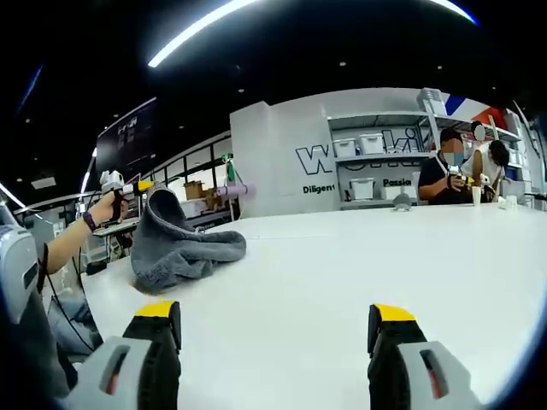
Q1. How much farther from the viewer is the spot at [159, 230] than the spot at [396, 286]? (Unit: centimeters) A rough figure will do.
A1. The spot at [159, 230] is farther by 15 centimetres.

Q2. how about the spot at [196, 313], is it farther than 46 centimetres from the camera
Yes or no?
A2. No.

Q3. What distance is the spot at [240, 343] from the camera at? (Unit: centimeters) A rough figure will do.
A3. Roughly 16 centimetres from the viewpoint.

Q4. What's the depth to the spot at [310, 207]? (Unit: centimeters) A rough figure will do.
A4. Maybe 289 centimetres.

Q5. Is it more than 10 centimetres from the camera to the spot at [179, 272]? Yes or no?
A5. Yes.

